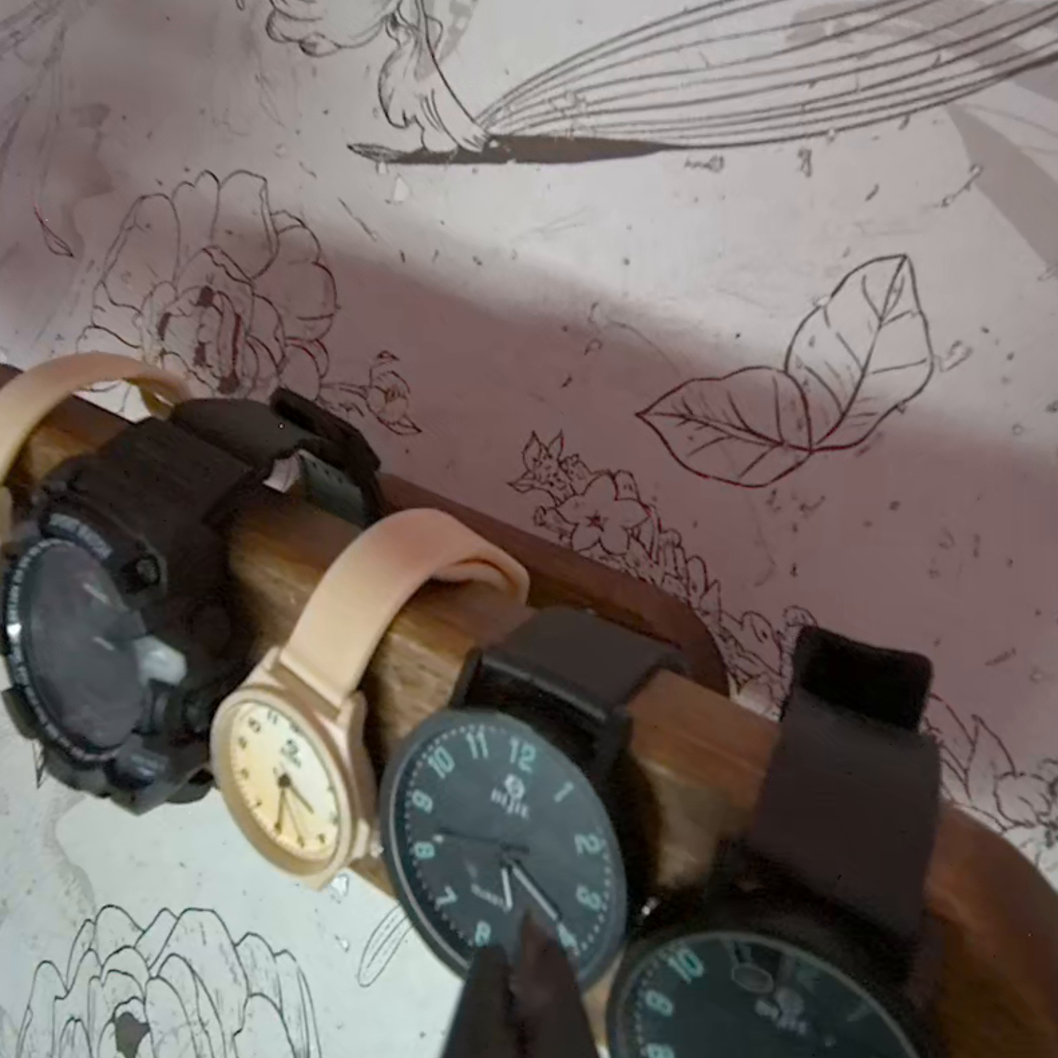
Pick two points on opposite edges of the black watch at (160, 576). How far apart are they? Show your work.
True span ≈ 4.1 cm
Opposite edges: (35, 501), (243, 626)
Apparent span = √((243 − 35)² + (626 − 501)²) = 243 px
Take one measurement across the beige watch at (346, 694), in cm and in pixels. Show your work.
True span ≈ 6.2 cm
Opposite edges: (253, 842), (456, 520)
Apparent span = √((456 − 253)² + (842 − 520)²) = 381 px
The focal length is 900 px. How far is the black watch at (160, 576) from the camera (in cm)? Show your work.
Depth = focal length × true span ÷ apparent span = 900 × 4.1 ÷ 243 = 15.2 cm
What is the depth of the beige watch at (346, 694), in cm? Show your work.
Depth = focal length × true span ÷ apparent span = 900 × 6.2 ÷ 381 = 14.6 cm
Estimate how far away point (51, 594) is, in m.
0.161
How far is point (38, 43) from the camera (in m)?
0.334
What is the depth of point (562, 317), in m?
0.229
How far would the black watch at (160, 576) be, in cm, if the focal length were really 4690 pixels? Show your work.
Depth = focal length × true span ÷ apparent span = 4690 × 4.1 ÷ 243 = 79.1 cm
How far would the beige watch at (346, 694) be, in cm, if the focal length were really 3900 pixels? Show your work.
Depth = focal length × true span ÷ apparent span = 3900 × 6.2 ÷ 381 = 63.5 cm
